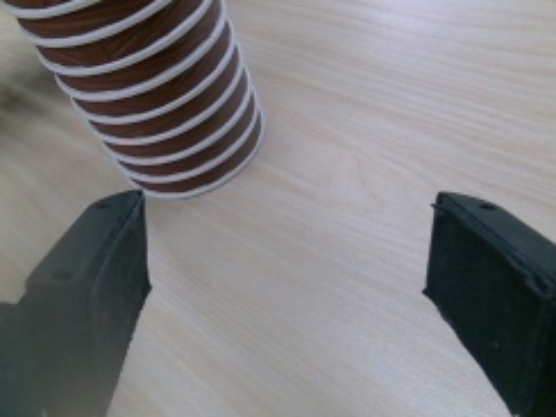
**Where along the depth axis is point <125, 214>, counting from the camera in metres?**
I'd estimate 0.092 metres.

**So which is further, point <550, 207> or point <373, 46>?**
Looks like point <373, 46>.

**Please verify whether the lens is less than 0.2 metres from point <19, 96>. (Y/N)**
N

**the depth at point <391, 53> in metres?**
I'd estimate 0.291 metres.

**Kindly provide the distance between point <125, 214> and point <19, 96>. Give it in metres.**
0.336 metres

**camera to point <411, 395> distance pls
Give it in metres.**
About 0.180 metres.

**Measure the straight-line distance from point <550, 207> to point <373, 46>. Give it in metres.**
0.142 metres

